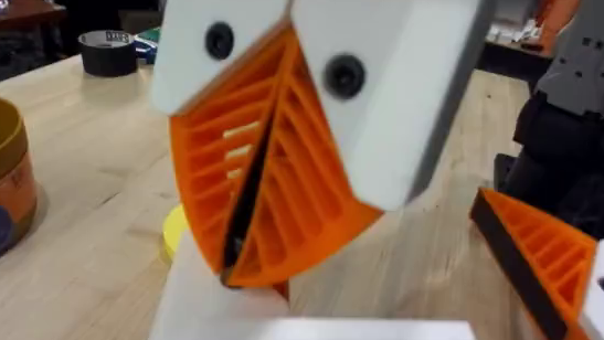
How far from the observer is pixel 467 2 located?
9.5 centimetres

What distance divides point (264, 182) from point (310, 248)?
27mm

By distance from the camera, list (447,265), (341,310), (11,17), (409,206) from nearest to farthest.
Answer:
(341,310)
(447,265)
(409,206)
(11,17)

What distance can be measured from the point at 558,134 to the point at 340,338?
0.389m

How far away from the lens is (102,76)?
2.085 ft

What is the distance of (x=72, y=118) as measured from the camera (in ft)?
1.714

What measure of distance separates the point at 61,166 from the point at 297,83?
16.33 inches

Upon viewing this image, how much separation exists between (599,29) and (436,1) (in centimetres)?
34.2

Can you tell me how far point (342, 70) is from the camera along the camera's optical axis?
11.2 cm

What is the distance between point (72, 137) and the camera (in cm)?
48.9

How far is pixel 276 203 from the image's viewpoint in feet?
0.442

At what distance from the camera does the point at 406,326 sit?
0.087m

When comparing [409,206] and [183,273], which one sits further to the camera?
[409,206]

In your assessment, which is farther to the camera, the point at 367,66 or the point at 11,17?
the point at 11,17

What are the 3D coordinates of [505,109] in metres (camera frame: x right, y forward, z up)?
(0.368, 0.745, 0.109)

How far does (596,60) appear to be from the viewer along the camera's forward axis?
1.166 ft

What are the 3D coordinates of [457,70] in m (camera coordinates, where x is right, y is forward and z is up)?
(0.037, 0.098, 0.024)

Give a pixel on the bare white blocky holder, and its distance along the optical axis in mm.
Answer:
(302, 331), 96 mm
